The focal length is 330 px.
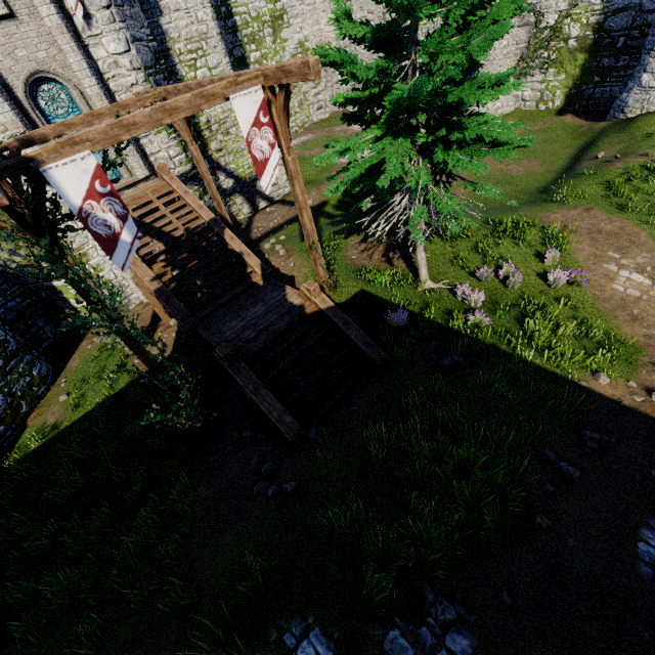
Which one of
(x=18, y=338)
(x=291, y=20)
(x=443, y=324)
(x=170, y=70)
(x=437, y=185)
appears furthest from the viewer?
(x=291, y=20)

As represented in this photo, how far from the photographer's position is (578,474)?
5.55 meters

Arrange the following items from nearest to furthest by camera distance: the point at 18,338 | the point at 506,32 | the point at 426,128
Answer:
1. the point at 506,32
2. the point at 426,128
3. the point at 18,338

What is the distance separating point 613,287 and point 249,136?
11333 mm

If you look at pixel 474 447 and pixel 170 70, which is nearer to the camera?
pixel 474 447

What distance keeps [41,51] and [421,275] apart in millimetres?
15227

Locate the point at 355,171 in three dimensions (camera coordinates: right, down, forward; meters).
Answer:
(0.65, -3.63, 7.61)

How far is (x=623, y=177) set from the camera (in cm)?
1323

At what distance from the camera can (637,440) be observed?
21.8 feet

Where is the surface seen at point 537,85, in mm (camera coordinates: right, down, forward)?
(13817, -15901, 21516)

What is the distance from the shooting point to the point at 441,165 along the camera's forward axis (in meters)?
8.20

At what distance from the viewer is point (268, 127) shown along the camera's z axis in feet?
24.7

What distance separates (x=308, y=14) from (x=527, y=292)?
32.2 meters

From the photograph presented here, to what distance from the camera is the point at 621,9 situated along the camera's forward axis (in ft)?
56.6

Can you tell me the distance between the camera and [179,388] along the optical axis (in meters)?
8.98

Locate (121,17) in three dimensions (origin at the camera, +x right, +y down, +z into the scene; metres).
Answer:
(-7.90, -11.85, 12.54)

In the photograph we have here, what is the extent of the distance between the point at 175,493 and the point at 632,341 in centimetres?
1245

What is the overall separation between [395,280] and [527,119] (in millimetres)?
19357

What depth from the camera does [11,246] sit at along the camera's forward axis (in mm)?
5586

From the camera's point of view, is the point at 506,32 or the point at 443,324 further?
the point at 443,324

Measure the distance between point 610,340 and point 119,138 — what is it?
12.2 metres

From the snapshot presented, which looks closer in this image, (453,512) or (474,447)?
(453,512)

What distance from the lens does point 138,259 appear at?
35.4ft
